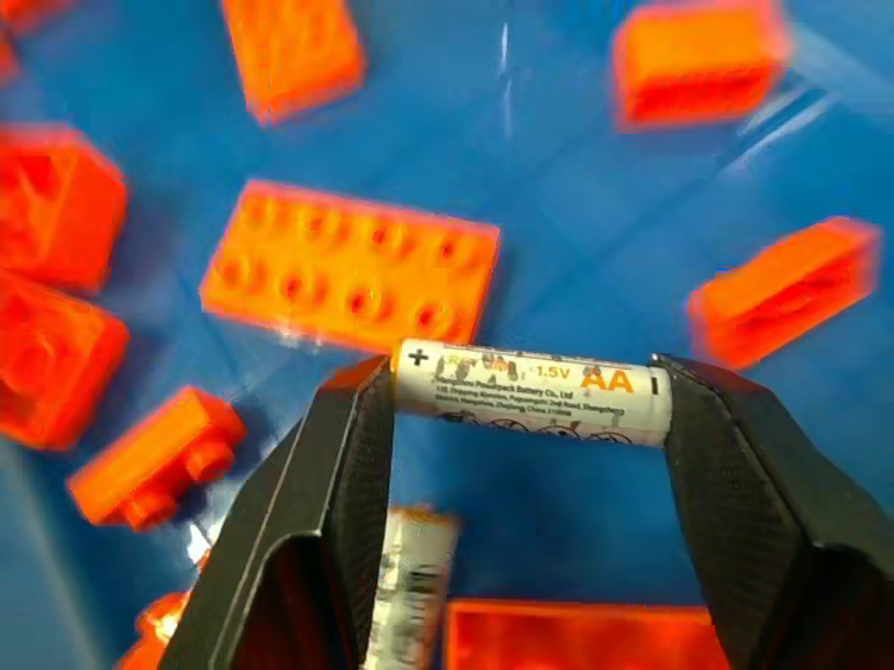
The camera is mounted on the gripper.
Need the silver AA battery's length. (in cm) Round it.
My estimate is 5 centimeters.

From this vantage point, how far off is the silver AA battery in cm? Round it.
It's roughly 10 centimeters from the lens.

